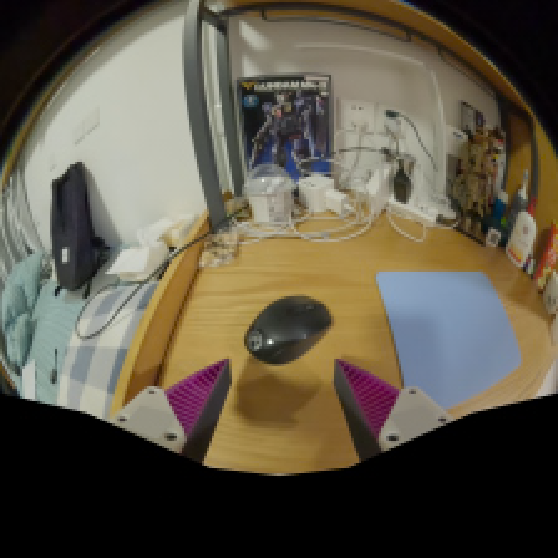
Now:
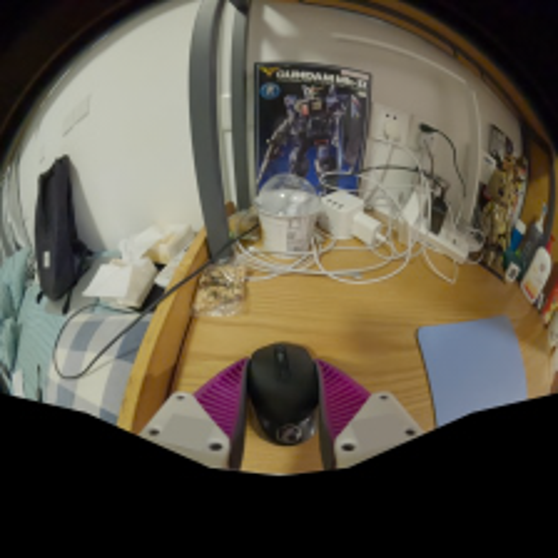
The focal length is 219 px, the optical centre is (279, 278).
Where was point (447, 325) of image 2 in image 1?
[407, 271]
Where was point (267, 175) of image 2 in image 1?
[254, 167]
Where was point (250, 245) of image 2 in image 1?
[243, 220]
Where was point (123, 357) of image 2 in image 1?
[141, 308]
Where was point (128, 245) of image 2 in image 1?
[144, 233]
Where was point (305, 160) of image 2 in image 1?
[283, 152]
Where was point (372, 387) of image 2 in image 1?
[332, 311]
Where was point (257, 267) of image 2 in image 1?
[247, 234]
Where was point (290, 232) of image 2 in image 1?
[270, 206]
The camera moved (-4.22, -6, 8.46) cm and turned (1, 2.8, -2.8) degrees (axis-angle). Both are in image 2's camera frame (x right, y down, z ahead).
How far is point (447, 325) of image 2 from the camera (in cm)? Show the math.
Same point in image 1: (407, 271)
Lens distortion: too large to triangulate
Depth ≈ 22.6 cm
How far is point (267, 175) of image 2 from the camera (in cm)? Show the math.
Same point in image 1: (254, 167)
Lens distortion: too large to triangulate
Depth ≈ 36.3 cm
